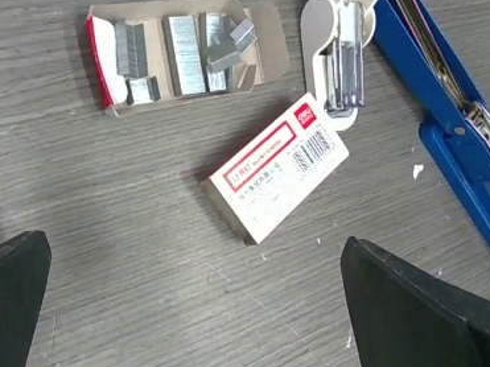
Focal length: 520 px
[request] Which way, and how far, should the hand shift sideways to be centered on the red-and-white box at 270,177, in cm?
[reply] Probably 3.3 cm to the right.
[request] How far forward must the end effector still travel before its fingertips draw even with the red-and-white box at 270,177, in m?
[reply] It's 0.069 m.
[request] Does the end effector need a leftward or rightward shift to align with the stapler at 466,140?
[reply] I'm going with right.
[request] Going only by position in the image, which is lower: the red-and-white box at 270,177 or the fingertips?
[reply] The fingertips are lower in the image.
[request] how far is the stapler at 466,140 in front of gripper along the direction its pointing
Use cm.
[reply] Roughly 12.2 cm.
